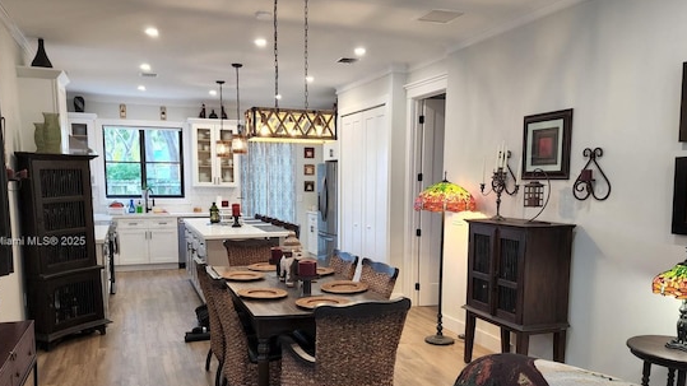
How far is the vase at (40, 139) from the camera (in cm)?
440.6
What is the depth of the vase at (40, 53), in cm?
467.2
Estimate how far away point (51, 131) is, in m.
4.434
